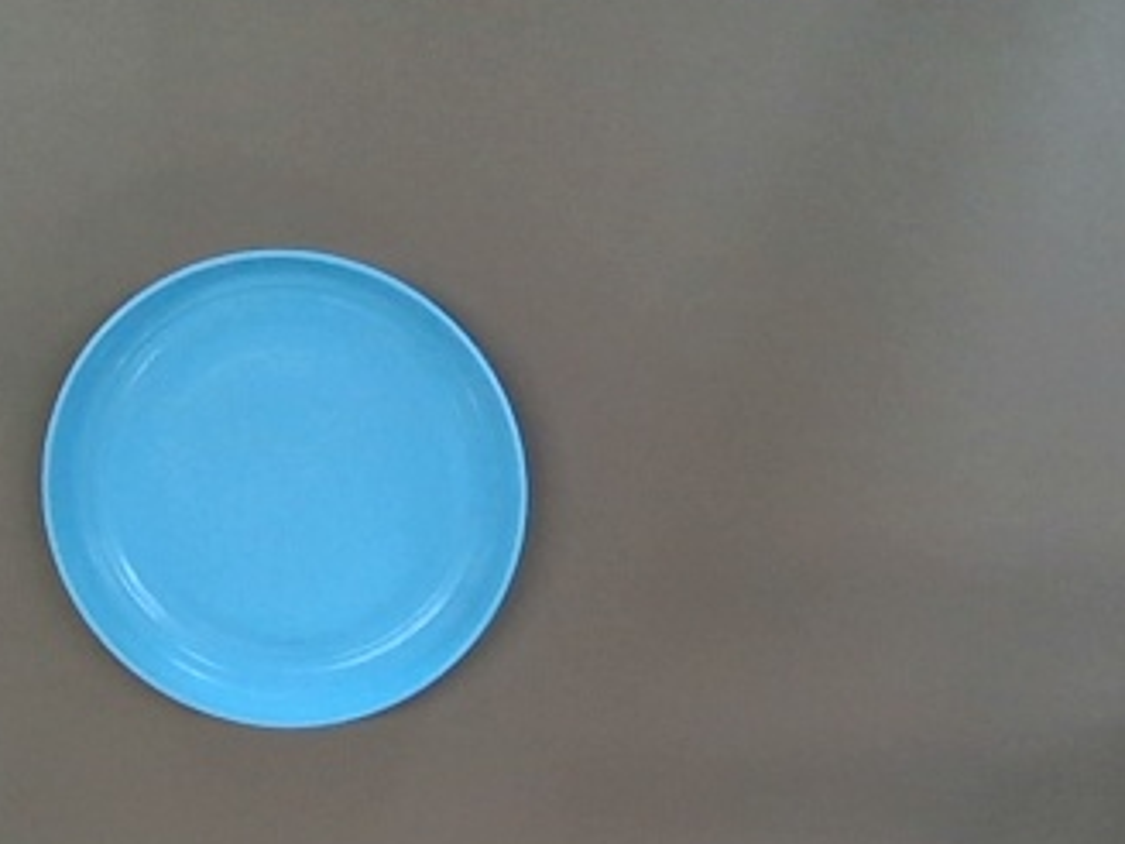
### Could you tell me whether the blue plate at (282,461) would fit into a gap 10in wide?
yes

